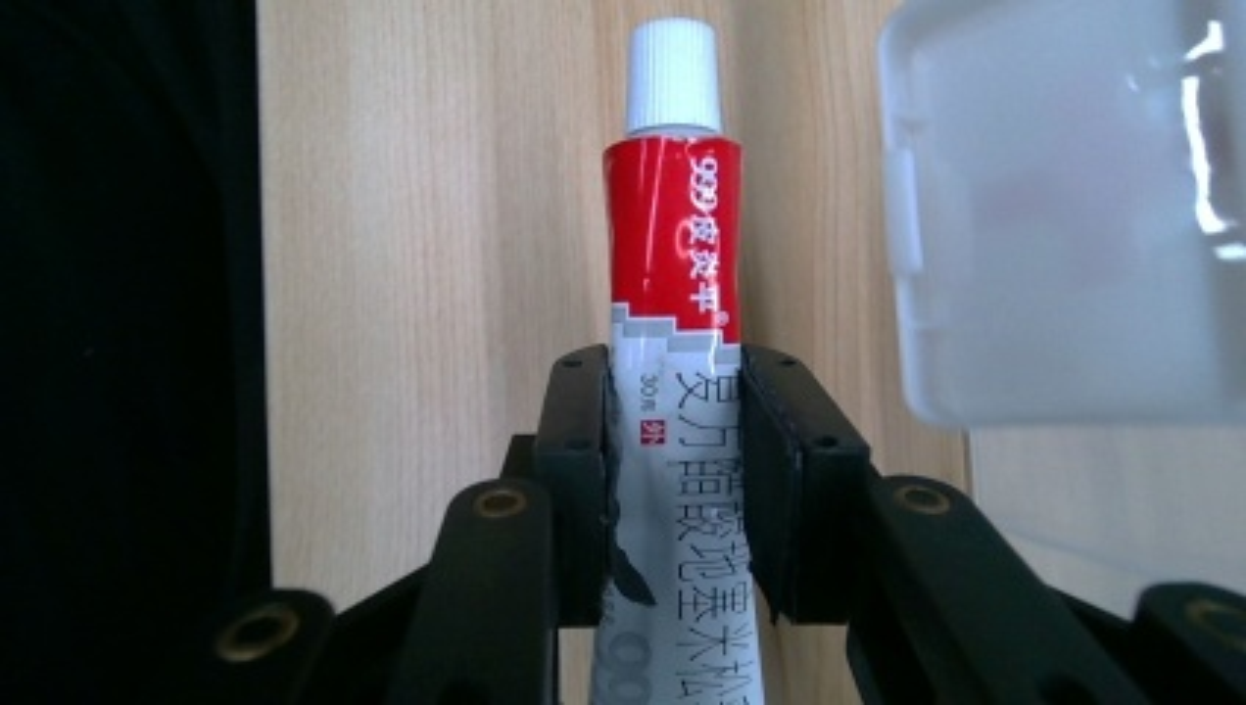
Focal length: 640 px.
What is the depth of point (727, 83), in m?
0.159
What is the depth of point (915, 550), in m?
0.061
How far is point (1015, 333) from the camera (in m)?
0.096
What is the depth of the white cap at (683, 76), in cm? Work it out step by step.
True span ≈ 1.3 cm
Edge pixels: (630, 76), (715, 76)
Span in pixels = 715 − 630 = 85 px
Depth = focal length × true span / span in pixels = 640 × 1.3 / 85 = 9.8 cm
